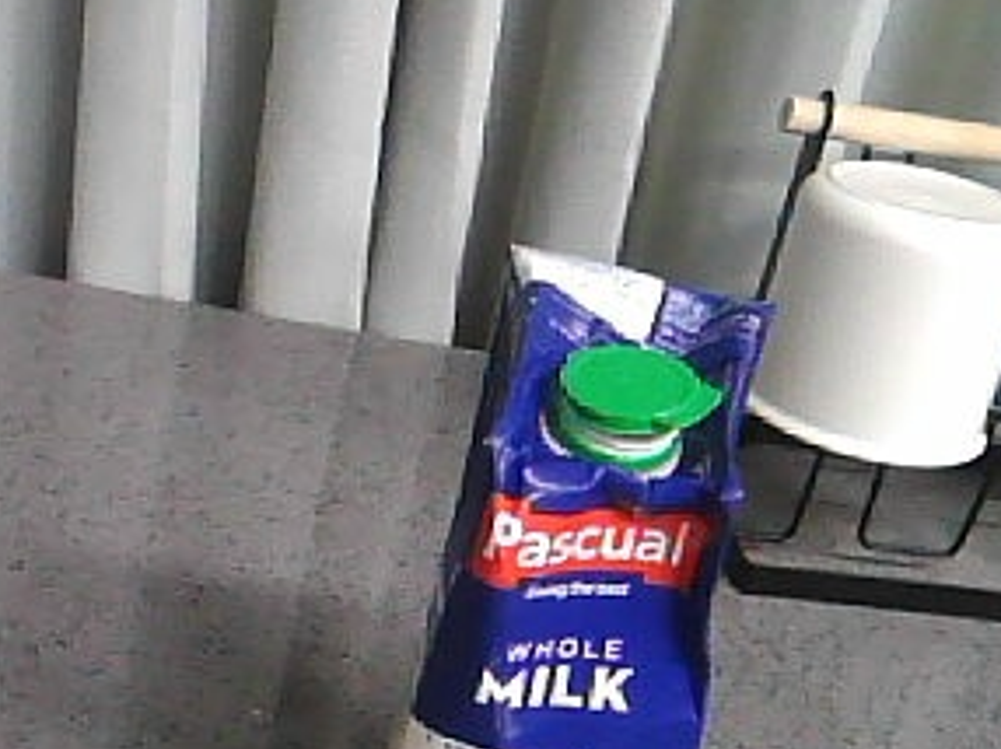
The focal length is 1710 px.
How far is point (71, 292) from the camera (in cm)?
79.7
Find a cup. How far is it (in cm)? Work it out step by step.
Position in the image: (911, 267)
Edge pixels: (912, 466), (979, 184)
Apparent span = √((979 - 912)² + (466 - 184)²) = 290 px
Real span ≈ 10.5 cm
Distance from the camera = focal length · real span / apparent span = 1710 · 10.5 / 290 = 61.9 cm
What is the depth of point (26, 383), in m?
0.719
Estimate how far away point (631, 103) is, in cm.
76.2
